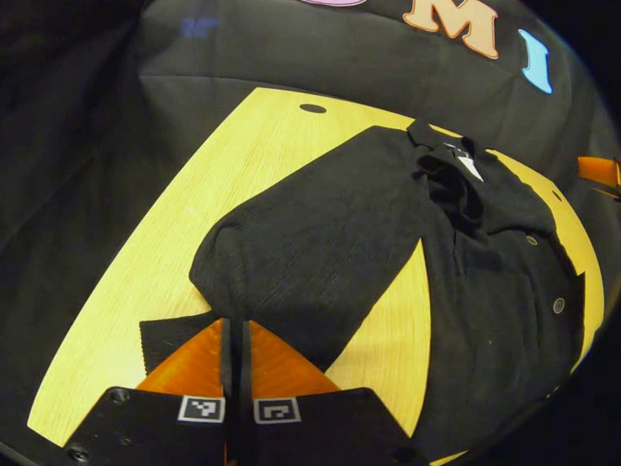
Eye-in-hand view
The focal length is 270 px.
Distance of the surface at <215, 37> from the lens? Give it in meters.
About 0.510 meters from the camera.

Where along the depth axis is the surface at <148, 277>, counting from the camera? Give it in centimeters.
That's 13.8 centimeters.

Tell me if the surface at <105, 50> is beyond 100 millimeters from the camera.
Yes

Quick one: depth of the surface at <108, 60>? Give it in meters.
Roughly 0.337 meters.

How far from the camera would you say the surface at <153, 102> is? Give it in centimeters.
Looks like 60.9 centimeters.

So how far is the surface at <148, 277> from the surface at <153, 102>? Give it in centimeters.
roughly 78.7 centimeters

